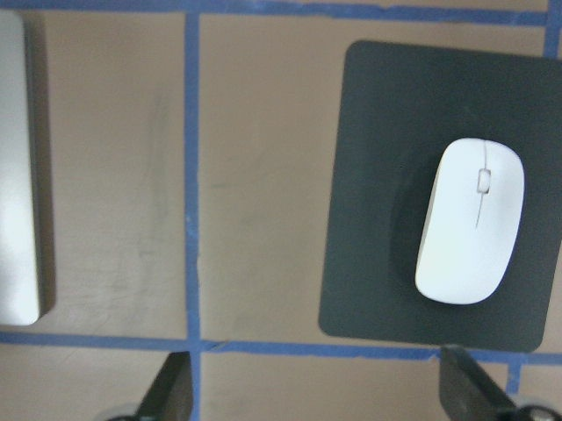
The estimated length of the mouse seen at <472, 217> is one hundred twelve millimetres.
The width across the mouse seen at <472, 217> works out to fifty-nine millimetres.
